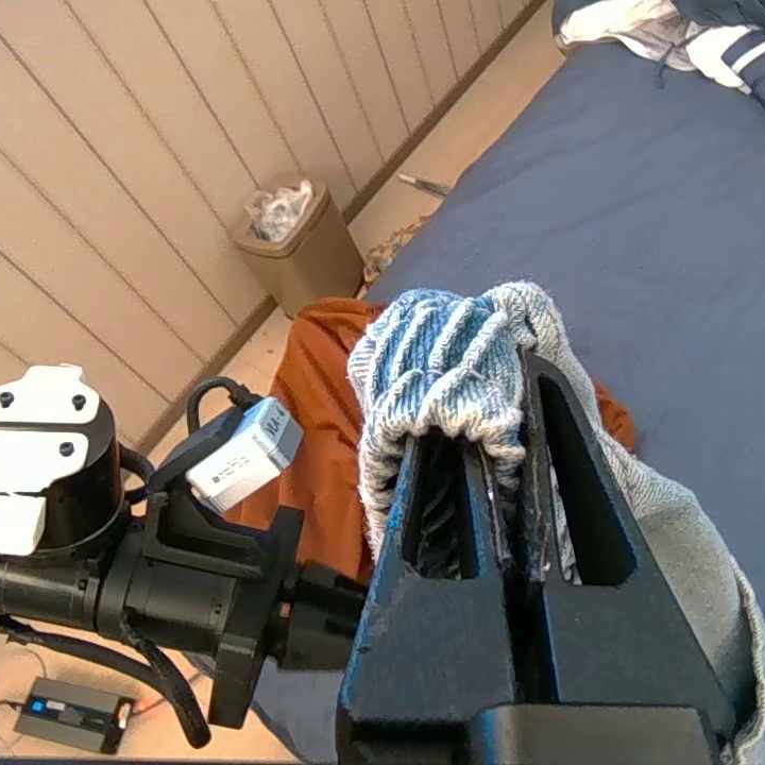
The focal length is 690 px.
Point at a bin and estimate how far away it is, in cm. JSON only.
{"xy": [309, 264], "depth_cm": 166.1}
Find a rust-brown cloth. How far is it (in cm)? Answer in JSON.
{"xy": [315, 487], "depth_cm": 79.1}
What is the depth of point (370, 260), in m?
1.853
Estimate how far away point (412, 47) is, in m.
1.977
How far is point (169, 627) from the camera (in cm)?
30.6
